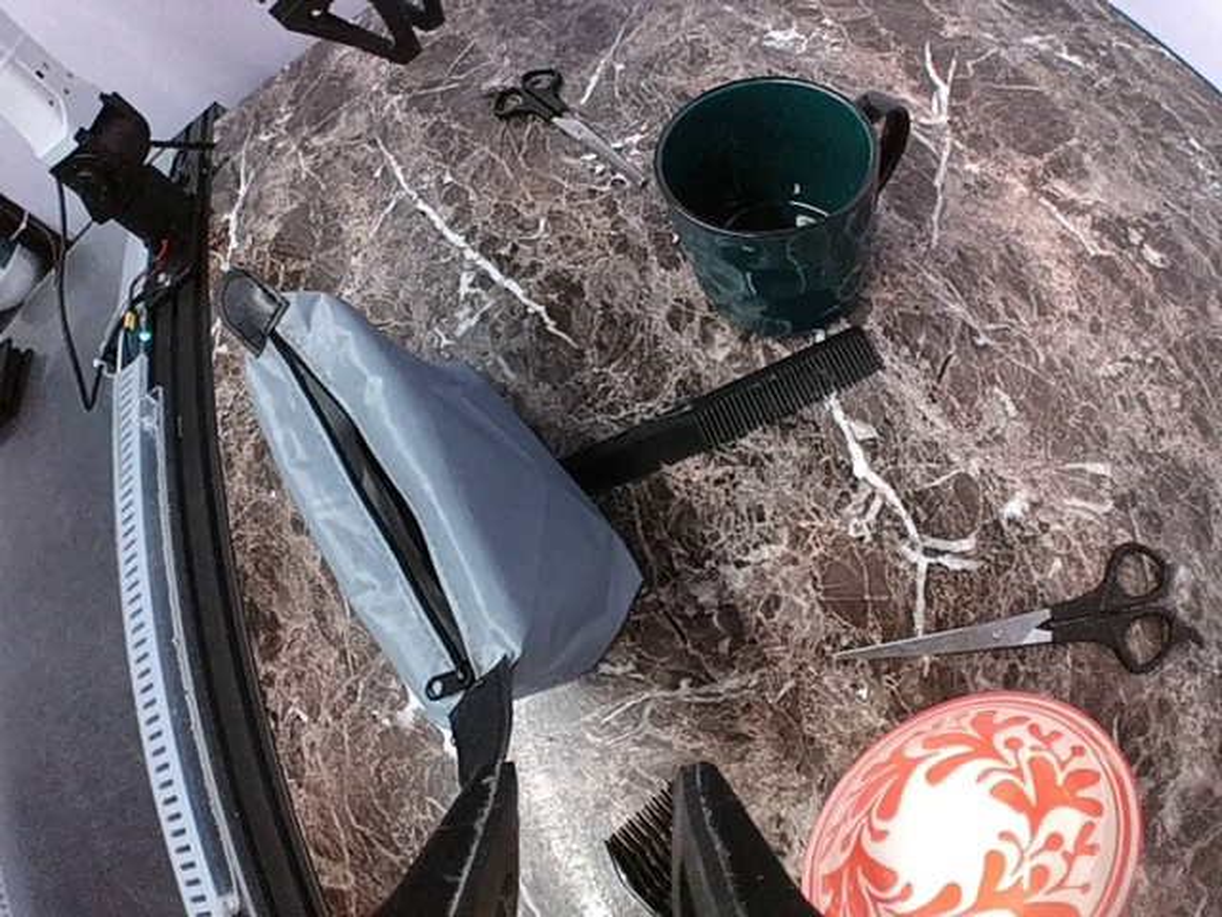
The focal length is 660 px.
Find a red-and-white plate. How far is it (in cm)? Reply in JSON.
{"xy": [995, 807], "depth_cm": 18.6}
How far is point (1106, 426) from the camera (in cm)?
22.6
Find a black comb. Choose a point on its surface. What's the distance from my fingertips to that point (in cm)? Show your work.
Where the fingertips would meet: pixel (595, 792), depth ≈ 9.4 cm
Black comb: pixel (842, 362), depth ≈ 27.5 cm
Forward = object depth - fingertip depth = 27.5 - 9.4 = 18.1 cm
Right of the fingertips ≈ 11.1 cm
Down from the fingertips ≈ -9.6 cm
Distance = sqrt(forward^2 + right^2 + down^2) = sqrt(18.1^2 + 11.1^2 + (-9.6)^2) = 23.3 cm
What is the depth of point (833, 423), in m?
0.269
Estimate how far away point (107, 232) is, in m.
0.593
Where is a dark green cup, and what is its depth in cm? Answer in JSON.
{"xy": [774, 167], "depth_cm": 27.9}
